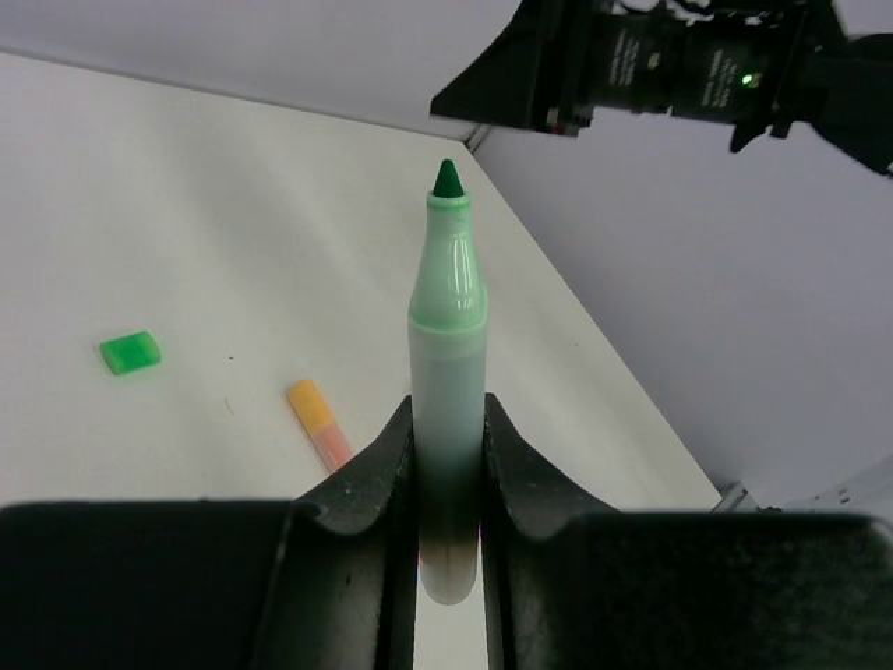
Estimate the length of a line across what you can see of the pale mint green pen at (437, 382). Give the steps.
Physical span ≈ 1.4 cm
Edges: (410, 382), (484, 382)
Span in pixels = 484 - 410 = 74 px
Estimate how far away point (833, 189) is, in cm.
67.3
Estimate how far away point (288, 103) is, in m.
0.75
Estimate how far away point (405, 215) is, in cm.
71.1
